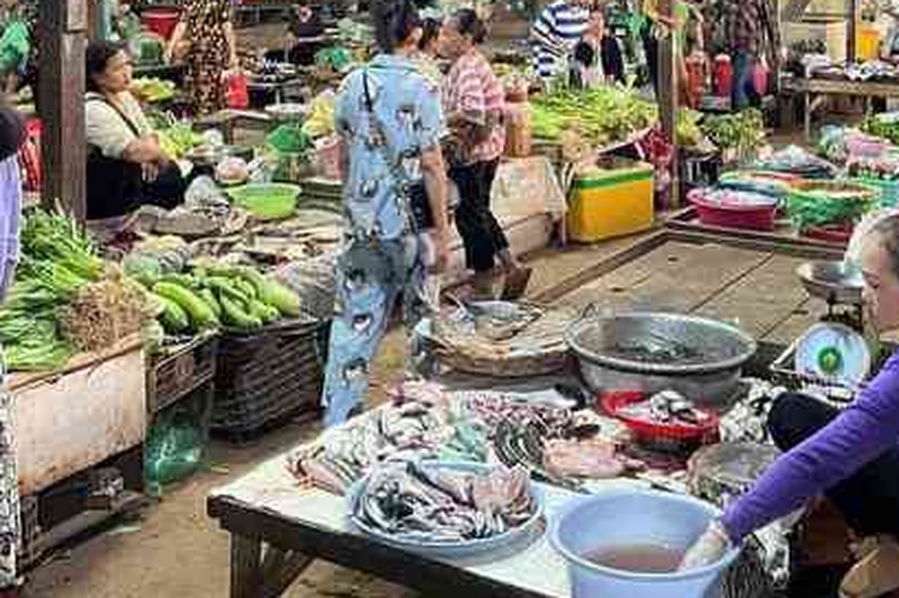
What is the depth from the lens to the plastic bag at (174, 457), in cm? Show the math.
Edges: (175, 413), (175, 484)
Real span parallel to the image plane: about 26.3 cm
Span in pixels = 484 - 413 = 71 px
Focal length: about 1320 px
Depth = focal length * real span / span in pixels = 1320 * 26.3 / 71 = 489.0 cm
